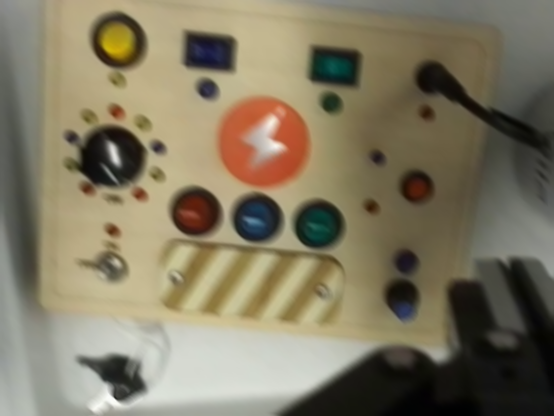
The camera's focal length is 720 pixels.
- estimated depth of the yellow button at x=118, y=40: 314 millimeters
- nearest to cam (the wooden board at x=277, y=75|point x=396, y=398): Point x=396, y=398
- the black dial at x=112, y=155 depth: 321 millimeters
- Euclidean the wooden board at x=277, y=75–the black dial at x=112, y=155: 79 millimeters
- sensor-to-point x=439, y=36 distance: 300 millimeters
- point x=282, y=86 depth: 313 millimeters
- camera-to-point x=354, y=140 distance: 315 millimeters
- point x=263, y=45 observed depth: 310 millimeters
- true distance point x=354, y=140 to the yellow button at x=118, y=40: 107 millimeters
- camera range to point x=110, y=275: 339 millimeters
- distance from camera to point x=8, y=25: 344 millimeters
